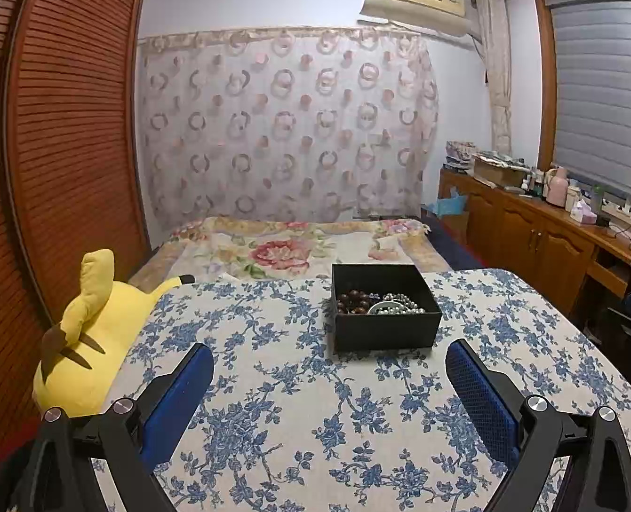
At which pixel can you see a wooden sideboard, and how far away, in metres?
(543, 233), 1.206 metres

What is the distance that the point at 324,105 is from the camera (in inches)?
76.75

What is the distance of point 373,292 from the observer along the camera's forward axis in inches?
17.35

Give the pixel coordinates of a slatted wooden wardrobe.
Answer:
[47, 139]

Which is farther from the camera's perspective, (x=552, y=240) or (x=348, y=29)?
(x=348, y=29)

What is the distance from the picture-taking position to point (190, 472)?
0.185 m

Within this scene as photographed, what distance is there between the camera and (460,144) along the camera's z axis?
6.887 feet

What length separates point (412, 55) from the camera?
1.794m

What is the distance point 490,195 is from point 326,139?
1246 millimetres

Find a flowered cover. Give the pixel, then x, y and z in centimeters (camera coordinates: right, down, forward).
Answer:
(292, 243), at (-10.6, -5.9, 135.3)

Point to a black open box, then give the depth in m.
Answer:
(385, 326), 0.323 m

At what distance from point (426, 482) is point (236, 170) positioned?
7.159ft

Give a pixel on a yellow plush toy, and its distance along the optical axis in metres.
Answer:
[90,333], 0.452 metres

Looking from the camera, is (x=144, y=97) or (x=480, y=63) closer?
(x=144, y=97)

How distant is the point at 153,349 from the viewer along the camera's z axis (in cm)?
33.0

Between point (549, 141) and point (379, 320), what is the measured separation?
6.968ft

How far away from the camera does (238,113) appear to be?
6.211ft

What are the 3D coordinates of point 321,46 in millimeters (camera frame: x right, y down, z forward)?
(20, -1566, 1745)

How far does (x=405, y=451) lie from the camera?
21.1cm

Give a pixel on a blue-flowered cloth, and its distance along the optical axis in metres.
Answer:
(311,418), 0.253 metres

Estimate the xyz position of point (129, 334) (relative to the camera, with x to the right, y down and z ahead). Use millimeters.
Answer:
(-399, 164, 509)

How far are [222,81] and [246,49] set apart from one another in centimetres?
30.3
